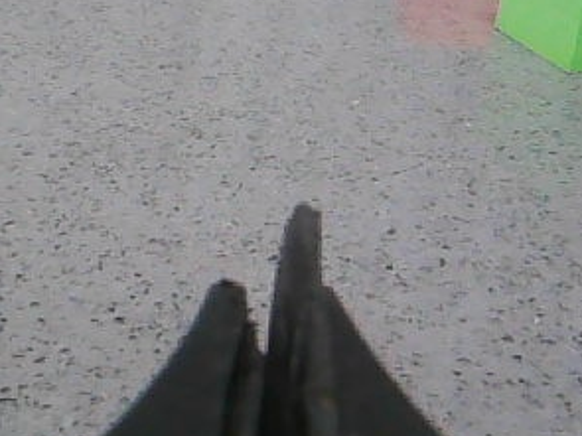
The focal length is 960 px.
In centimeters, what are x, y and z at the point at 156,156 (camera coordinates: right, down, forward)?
(-4.5, -2.1, 32.6)

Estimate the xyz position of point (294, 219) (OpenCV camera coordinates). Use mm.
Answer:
(1, 0, 142)

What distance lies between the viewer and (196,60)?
15.89 inches

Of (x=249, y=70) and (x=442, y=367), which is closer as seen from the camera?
(x=442, y=367)

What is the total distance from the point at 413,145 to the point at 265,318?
11.7cm

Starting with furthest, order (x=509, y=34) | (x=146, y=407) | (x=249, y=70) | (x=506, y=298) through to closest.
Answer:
(x=509, y=34), (x=249, y=70), (x=506, y=298), (x=146, y=407)

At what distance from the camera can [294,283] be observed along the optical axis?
0.407ft

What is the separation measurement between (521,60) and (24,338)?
11.01 inches

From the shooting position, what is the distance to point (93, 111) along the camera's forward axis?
352 mm

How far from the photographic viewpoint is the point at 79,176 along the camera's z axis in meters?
0.310

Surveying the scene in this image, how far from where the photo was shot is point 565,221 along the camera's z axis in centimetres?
31.2

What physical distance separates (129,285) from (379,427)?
0.182m

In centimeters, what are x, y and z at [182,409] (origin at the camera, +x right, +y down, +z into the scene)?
(-1.0, 1.7, 9.0)

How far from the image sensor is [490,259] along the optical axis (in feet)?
0.946

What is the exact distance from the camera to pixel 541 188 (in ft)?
1.085

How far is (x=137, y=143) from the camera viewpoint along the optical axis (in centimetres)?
33.3

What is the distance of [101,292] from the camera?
0.845 ft

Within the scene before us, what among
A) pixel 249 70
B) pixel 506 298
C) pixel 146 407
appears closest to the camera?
pixel 146 407

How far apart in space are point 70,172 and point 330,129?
3.87 inches

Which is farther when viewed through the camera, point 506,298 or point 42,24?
point 42,24

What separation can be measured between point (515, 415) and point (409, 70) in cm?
21.4

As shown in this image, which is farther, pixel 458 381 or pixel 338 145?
pixel 338 145

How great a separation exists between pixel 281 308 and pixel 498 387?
0.127 meters
